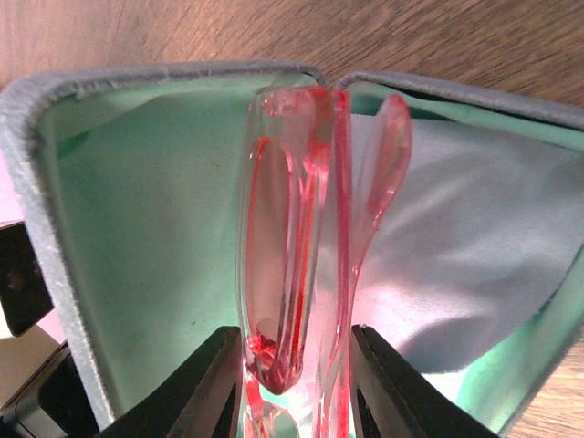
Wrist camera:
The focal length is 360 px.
Q: Estimate depth: pixel (577, 331).
a. 7.9 centimetres
b. 14.3 centimetres
A: a.
Q: What's the range from the camera to pixel (466, 320)?
a. 1.2 centimetres
b. 9.2 centimetres
c. 4.6 centimetres
d. 2.3 centimetres
A: b.
Q: How far back from the lens is pixel (205, 317)?
a. 10.5 centimetres
b. 19.3 centimetres
A: a.
Q: How far are pixel (311, 96) and pixel (187, 28) from each other?
a. 4.5 centimetres
b. 9.8 centimetres
A: b.
Q: distance camera pixel (464, 353)
a. 9.3 centimetres
b. 15.3 centimetres
c. 5.7 centimetres
A: a.
Q: What depth does the camera see pixel (311, 96) at?
a. 4.9 centimetres
b. 8.5 centimetres
A: b.
